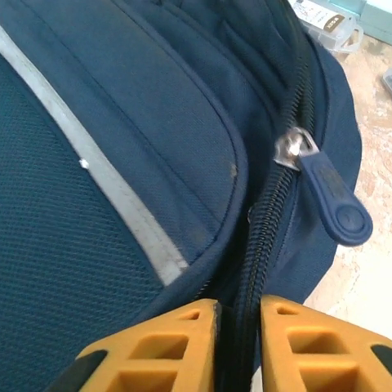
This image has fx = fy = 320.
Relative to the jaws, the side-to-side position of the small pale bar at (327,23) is 7.0 centimetres right.
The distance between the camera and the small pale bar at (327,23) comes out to 25.4 centimetres.
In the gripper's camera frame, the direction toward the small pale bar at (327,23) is up.
